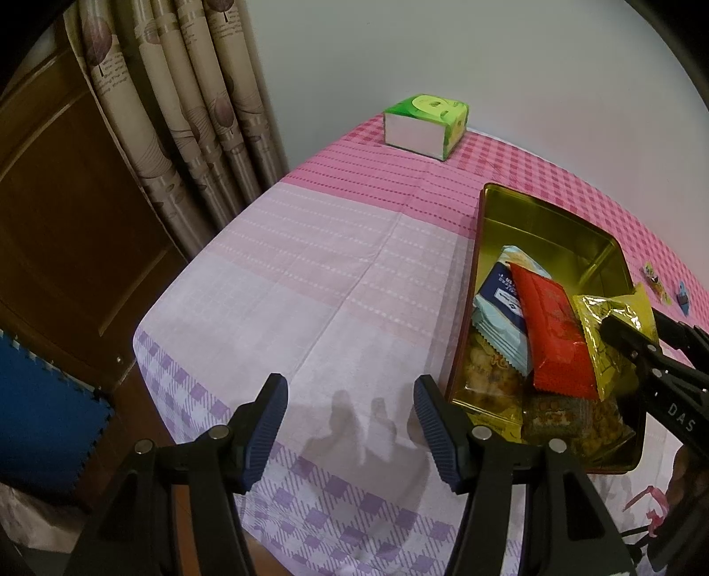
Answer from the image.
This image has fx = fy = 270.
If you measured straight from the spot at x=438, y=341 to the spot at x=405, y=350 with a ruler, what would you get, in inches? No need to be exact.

~1 in

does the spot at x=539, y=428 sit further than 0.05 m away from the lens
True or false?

True

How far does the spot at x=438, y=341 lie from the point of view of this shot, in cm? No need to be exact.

~20 cm

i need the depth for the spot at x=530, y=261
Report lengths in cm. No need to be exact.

~21 cm

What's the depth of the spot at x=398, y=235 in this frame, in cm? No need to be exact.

~26 cm

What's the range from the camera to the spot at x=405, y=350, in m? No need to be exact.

~0.20 m

